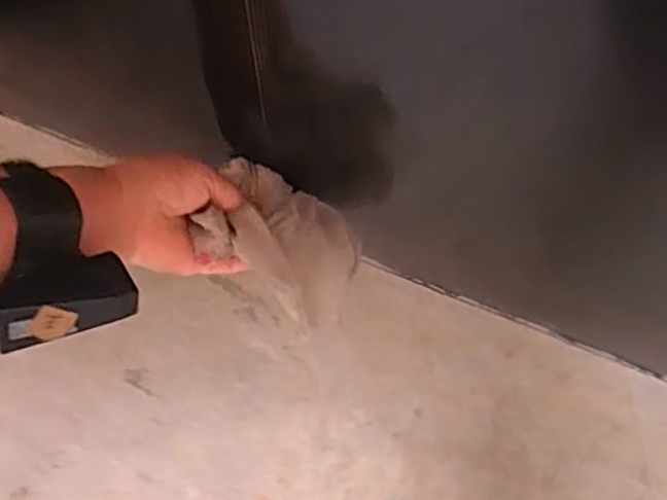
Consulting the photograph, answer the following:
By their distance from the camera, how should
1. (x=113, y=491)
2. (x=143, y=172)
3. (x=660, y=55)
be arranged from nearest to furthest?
(x=143, y=172)
(x=113, y=491)
(x=660, y=55)

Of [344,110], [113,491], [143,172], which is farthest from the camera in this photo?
[113,491]

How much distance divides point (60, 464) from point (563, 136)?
0.56 metres

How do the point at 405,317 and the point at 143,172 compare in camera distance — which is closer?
the point at 143,172

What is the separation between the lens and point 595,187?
2.365 feet

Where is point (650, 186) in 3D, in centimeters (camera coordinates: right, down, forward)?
(32.3, -6.5, 71.7)

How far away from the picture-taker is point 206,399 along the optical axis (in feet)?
1.99

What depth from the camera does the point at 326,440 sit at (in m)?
0.60

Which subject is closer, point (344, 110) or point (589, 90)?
point (344, 110)

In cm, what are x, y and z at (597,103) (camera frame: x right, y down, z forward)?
(25.9, -14.4, 68.9)

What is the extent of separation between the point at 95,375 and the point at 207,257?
0.722 feet

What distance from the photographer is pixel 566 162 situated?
70.6cm

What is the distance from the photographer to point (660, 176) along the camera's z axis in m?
0.71

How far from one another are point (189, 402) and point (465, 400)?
24.1 centimetres

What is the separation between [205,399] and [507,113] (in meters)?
0.40

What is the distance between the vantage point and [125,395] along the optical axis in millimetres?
607

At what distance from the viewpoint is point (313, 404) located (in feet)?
1.99

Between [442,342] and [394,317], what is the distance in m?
0.05

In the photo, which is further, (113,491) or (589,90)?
(589,90)

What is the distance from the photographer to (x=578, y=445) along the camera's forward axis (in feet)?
1.98

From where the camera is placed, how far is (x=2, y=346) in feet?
1.10

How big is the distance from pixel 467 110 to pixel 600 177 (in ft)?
0.50

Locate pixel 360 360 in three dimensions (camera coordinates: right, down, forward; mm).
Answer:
(24, 97, 615)
